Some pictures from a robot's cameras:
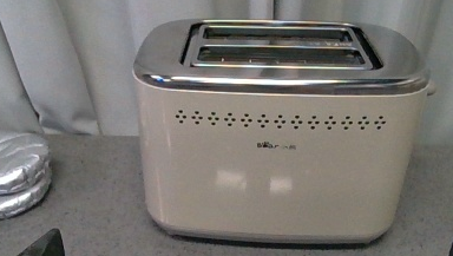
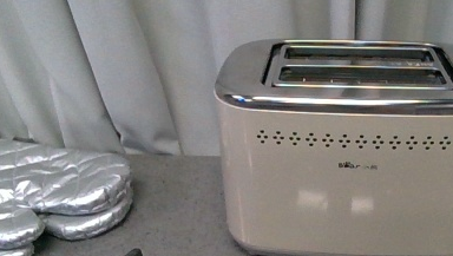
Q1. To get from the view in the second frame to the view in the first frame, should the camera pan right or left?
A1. right

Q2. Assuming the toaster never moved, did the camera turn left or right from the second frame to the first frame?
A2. right

